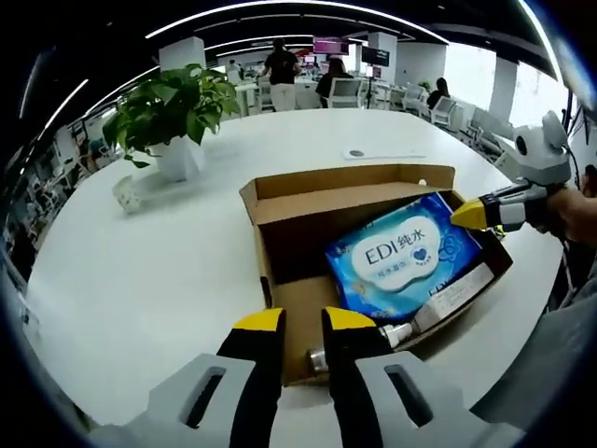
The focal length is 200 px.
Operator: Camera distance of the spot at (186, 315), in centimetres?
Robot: It's about 20.7 centimetres away.
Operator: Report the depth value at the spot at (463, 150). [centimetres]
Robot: That's 60.6 centimetres.
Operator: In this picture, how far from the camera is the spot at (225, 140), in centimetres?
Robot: It's about 63.4 centimetres away.
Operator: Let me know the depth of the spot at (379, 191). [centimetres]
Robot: Somewhere near 28.2 centimetres.
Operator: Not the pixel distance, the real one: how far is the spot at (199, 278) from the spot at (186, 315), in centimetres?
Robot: Estimated: 6.1 centimetres.
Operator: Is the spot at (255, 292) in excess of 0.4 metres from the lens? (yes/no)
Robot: No
